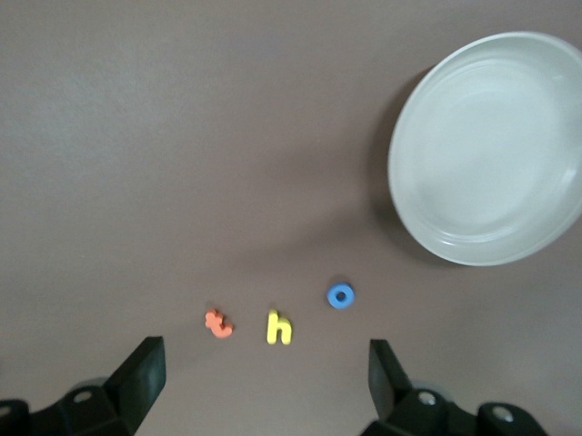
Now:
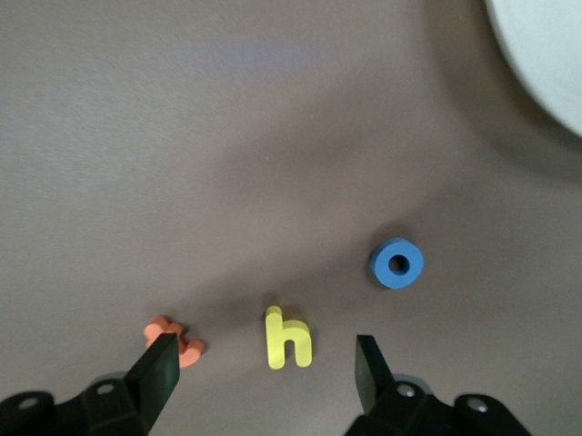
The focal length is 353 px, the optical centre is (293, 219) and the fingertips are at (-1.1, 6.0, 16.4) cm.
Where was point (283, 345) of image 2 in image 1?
[276, 331]
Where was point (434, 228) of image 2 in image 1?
[361, 280]
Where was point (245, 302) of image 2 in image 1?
[259, 305]
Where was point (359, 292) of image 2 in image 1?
[319, 307]
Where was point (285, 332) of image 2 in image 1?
[278, 324]
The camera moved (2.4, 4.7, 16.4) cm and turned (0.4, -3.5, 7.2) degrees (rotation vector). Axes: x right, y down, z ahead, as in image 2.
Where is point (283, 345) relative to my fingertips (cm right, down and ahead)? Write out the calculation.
Match in image 1: (276, 331)
Lens distortion: small
Corrected for the turn = (276, 331) rotated by (-0.4, 3.5, -7.2) degrees = (312, 334)
Disparity in x = 312 − 283 = 29 px
Pixels from centre = 312 − 293 = 19 px
Depth = (focal length × move right − pixels from centre × move ahead) / disparity = (353 × 2.4 − 19 × 16.4) / 29 = (847.2 − 311.6) / 29 = 535.6 / 29 = 18.5 cm
Right of the camera = (x − centre x) × depth / focal length = (283 − 293) × 18.5 / 353 = -0.5 cm
Down from the camera = (y − centre y) × depth / focal length = (345 − 219) × 18.5 / 353 = 6.6 cm
From the fingertips = (right, down, depth) − fingertips = (-0.5, 6.6, 18.5) − (-1.1, 6.0, 16.4) = (0.6, 0.6, 2.1) cm
Would closing now pinch that exact spot? no
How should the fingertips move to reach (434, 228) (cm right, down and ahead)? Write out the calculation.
Match in image 1: (361, 280)
Lens distortion: small
Corrected for the turn = (361, 280) rotated by (-0.4, 3.5, -7.2) degrees = (391, 273)
Disparity in y = 273 − 228 = 45 px
Pixels from centre = 273 − 219 = 54 px
Depth = (focal length × move down − pixels from centre × move ahead) / disparity = (353 × 4.7 − 54 × 16.4) / 45 = (1659.1 − 885.6) / 45 = 773.5 / 45 = 17.2 cm
Right of the camera = (x − centre x) × depth / focal length = (434 − 293) × 17.2 / 353 = 6.9 cm
Down from the camera = (y − centre y) × depth / focal length = (228 − 219) × 17.2 / 353 = 0.4 cm
From the fingertips = (right, down, depth) − fingertips = (6.9, 0.4, 17.2) − (-1.1, 6.0, 16.4) = (8.0, -5.6, 0.8) cm
Would closing now pinch that exact spot? no
